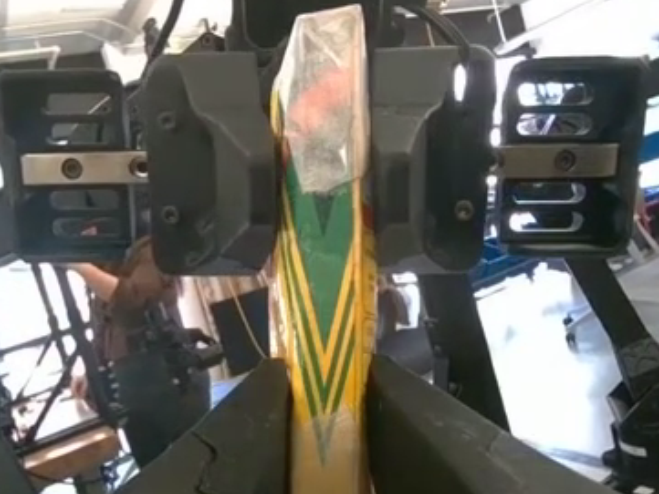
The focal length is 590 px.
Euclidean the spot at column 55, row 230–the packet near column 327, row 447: 0.133 metres
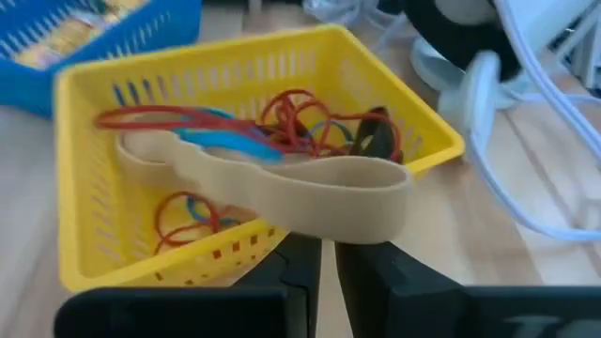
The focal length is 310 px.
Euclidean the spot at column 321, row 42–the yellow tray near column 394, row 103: 0.060 metres
